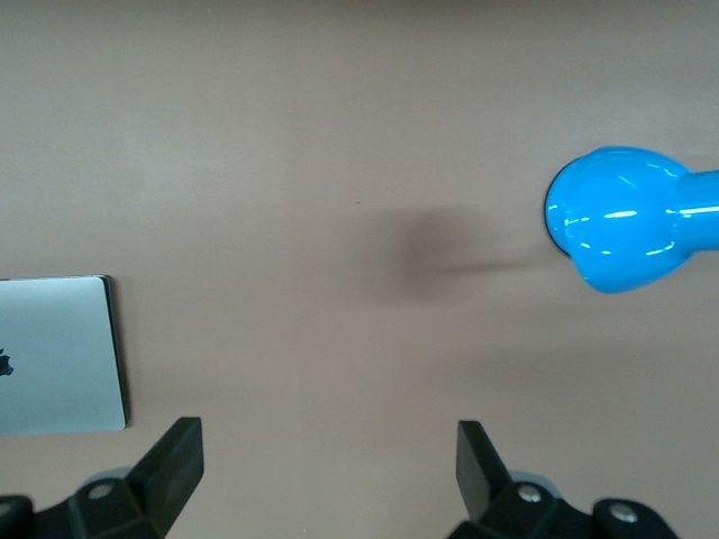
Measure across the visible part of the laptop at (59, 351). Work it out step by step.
Actual size ≈ 21.1 cm
Edge pixels: (56, 278), (63, 432)
Size in the image = √((63 − 56)² + (432 − 278)²) = 154 px
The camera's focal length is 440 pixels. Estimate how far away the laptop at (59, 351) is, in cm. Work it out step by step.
Depth = focal length × actual size / size in the image = 440 × 21.1 / 154 = 60.3 cm
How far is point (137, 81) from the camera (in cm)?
53.4
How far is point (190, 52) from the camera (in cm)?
53.0
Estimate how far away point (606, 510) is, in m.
0.097
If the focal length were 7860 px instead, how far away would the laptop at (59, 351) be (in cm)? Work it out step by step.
Depth = focal length × actual size / size in the image = 7860 × 21.1 / 154 = 1076.9 cm
